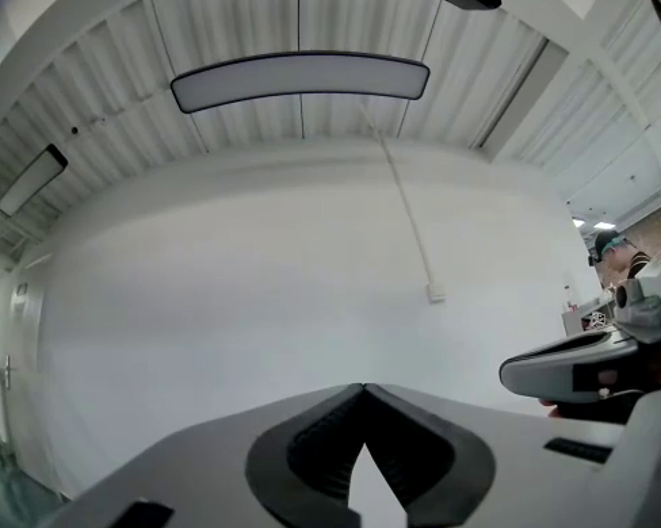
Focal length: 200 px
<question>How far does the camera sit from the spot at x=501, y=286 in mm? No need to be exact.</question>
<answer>885</answer>
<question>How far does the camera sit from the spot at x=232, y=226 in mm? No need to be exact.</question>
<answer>1032</answer>
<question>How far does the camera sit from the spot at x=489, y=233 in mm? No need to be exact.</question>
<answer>1028</answer>
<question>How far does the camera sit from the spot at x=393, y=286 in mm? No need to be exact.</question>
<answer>895</answer>
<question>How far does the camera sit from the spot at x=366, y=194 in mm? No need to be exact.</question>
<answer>1119</answer>
